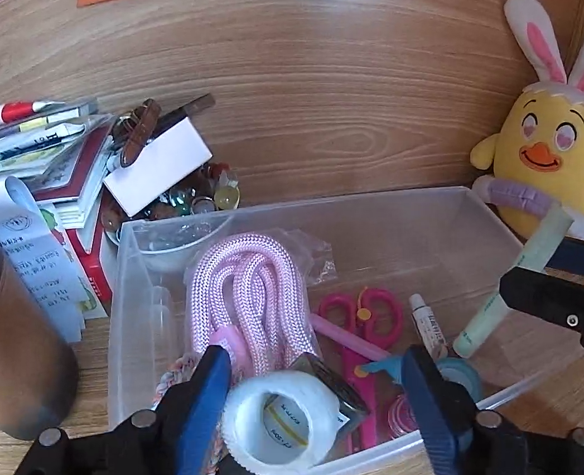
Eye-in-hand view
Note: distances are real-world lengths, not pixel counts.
| pixel [438, 431] distance from pixel [526, 105] | 0.349 m |
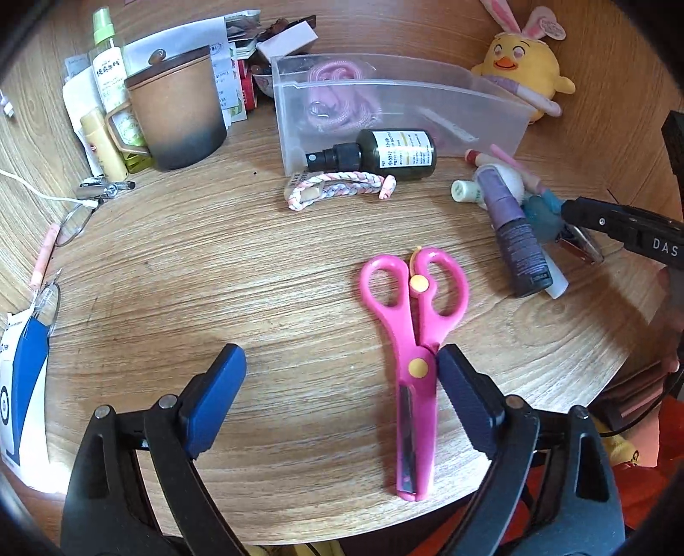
| pixel [431, 270] distance from pixel [402, 226] | 0.038 m |
